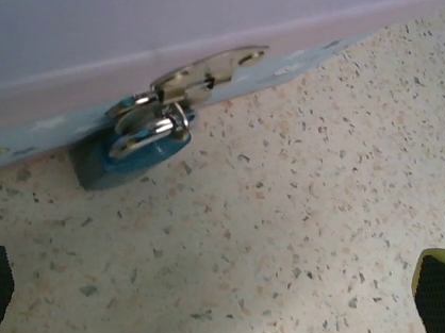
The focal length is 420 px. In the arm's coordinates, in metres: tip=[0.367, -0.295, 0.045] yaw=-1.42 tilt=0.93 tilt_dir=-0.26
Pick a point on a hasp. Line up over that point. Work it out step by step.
Hasp: pixel (209, 71)
Spot straight below the gripper: (158, 269)
Gap right in the picture: about -0.018 m (as if seen from straight overhead; perspective puts the point's pixel right of the landing spot)
Gap up in the picture: about 0.031 m
Picture right, in the arm's axes = (cos(yaw), sin(yaw)) = (cos(-1.42), sin(-1.42)) = (0.150, -0.989)
Picture up, in the arm's axes = (-sin(yaw), cos(yaw)) = (0.989, 0.150)
Move = gap right * picture right + gap up * picture up = -0.018 * (0.150, -0.989) + 0.031 * (0.989, 0.150) = (0.028, 0.022) m
Target = tip + move = (0.367, -0.295) + (0.028, 0.022) = (0.395, -0.273) m
Length of the move = sqrt(0.028^2 + 0.022^2) = 0.036 m
Already lined up (within 0.02 m)? 0.036 >= 0.02, so no
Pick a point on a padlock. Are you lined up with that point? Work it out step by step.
Padlock: pixel (134, 153)
Spot straight below the gripper: (158, 269)
Gap right in the picture: about -0.019 m
Gap up in the picture: about 0.025 m
Picture right, in the arm's axes = (cos(yaw), sin(yaw)) = (cos(-1.42), sin(-1.42)) = (0.150, -0.989)
Picture up, in the arm's axes = (-sin(yaw), cos(yaw)) = (0.989, 0.150)
Move = gap right * picture right + gap up * picture up = -0.019 * (0.150, -0.989) + 0.025 * (0.989, 0.150) = (0.022, 0.023) m
Target = tip + move = (0.367, -0.295) + (0.022, 0.023) = (0.389, -0.272) m
Length of the move = sqrt(0.022^2 + 0.023^2) = 0.032 m
Lined up (within 0.02 m)? 0.032 >= 0.02, so no
